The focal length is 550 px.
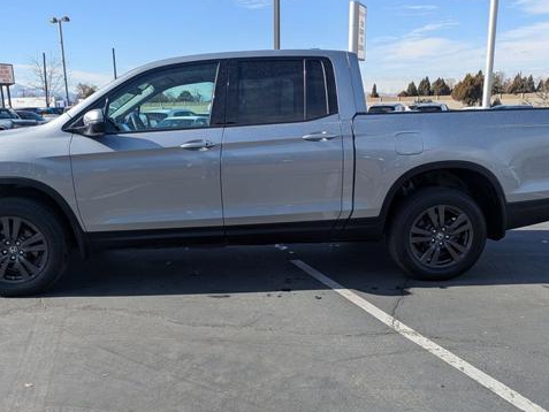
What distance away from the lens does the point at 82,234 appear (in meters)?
4.74

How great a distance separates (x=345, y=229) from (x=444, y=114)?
1343mm

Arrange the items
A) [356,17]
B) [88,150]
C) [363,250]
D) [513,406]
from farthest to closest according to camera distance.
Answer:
[356,17], [363,250], [88,150], [513,406]

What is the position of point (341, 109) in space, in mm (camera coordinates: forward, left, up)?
(4855, -578, 833)

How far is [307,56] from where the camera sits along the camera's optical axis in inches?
195

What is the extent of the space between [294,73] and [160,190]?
1.56 m

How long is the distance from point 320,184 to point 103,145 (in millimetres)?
1878

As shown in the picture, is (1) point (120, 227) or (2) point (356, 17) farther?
(2) point (356, 17)

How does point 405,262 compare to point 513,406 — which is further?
point 405,262

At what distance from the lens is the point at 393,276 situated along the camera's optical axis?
537 centimetres

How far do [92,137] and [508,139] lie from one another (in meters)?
3.63

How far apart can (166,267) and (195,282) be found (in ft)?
2.16

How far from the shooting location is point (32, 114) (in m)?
35.2

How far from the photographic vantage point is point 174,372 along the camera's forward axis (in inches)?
135

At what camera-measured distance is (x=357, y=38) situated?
13.7 meters

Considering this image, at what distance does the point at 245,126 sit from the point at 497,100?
47706 mm

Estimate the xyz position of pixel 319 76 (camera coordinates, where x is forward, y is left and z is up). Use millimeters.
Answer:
(4931, -393, 1139)

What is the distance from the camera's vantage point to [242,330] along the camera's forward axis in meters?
4.07

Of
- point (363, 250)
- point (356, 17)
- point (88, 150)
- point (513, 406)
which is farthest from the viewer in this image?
point (356, 17)

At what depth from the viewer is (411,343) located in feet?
12.6

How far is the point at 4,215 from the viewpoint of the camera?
4.64 meters

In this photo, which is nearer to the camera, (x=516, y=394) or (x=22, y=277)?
(x=516, y=394)

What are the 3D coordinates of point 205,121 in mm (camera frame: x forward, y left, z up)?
(4729, 592, 721)
